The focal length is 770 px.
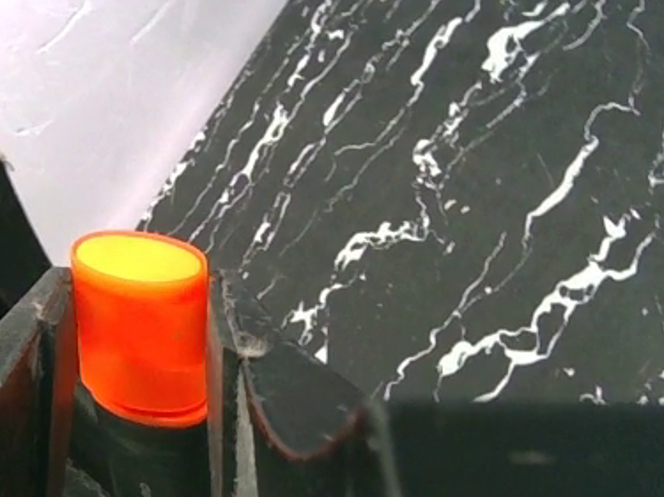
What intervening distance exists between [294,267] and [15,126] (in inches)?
11.05

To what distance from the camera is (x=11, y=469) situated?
0.252 feet

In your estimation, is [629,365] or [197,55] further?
[197,55]

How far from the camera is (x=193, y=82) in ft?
2.213

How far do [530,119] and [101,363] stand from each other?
34.9cm

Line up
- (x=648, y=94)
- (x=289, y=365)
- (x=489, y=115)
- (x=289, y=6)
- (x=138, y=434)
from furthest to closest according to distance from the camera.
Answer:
(x=289, y=6) → (x=489, y=115) → (x=648, y=94) → (x=138, y=434) → (x=289, y=365)

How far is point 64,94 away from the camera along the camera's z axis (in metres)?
0.616

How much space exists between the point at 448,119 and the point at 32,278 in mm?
338

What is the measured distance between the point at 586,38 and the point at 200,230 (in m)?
0.302

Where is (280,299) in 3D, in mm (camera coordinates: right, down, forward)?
(-35, 33, 501)

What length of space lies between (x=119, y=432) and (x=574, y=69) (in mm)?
350

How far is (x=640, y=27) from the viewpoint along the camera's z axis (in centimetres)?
42.2

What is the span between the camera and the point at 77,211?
66.0cm

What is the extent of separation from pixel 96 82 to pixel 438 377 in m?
0.395

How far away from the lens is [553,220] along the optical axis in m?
0.402

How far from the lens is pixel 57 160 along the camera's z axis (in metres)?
0.633

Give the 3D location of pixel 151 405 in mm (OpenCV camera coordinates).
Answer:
(-34, 29, 141)

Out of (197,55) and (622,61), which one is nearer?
(622,61)

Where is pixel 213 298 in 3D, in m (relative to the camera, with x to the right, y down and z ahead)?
(-0.019, 0.008, 0.122)

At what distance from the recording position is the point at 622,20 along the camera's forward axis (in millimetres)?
431

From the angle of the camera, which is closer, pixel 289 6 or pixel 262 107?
pixel 262 107

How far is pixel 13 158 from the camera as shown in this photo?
61.0 centimetres

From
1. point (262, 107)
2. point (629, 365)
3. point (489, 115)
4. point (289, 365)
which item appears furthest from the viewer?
point (262, 107)
